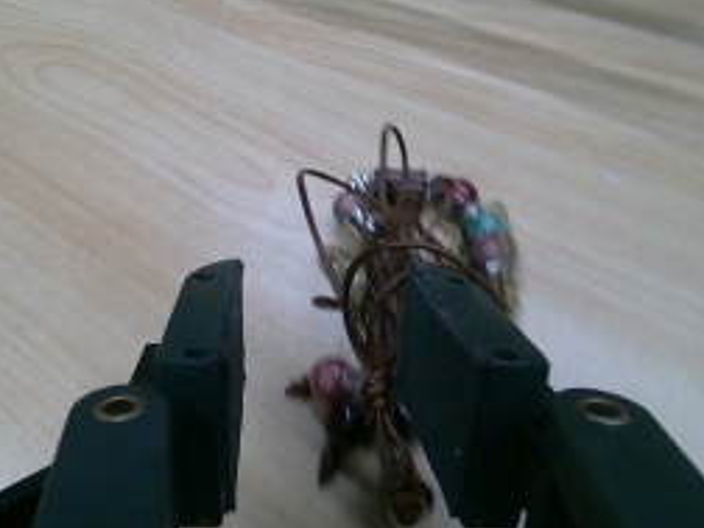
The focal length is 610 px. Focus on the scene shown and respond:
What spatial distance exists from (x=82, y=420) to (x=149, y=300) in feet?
0.28

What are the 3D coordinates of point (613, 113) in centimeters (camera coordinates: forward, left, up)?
(17.6, -7.0, 4.1)

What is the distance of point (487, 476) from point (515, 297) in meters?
0.07

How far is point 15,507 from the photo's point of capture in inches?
2.34

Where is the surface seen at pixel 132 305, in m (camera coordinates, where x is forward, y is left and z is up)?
(0.146, 0.055, -0.010)

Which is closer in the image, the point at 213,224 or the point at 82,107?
the point at 213,224

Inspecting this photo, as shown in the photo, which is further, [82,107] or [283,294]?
[82,107]

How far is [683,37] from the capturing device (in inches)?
7.58

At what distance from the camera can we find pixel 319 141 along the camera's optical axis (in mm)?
175

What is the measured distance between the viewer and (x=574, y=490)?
0.06 m

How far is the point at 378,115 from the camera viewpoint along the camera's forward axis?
179mm

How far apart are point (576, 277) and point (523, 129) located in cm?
4.8

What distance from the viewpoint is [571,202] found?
0.525 ft

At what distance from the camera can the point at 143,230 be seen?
0.16 meters

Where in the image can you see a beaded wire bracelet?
(409,255)

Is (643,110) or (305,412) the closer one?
(305,412)

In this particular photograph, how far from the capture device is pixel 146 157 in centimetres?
17.4

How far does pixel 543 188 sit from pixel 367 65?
0.07 metres
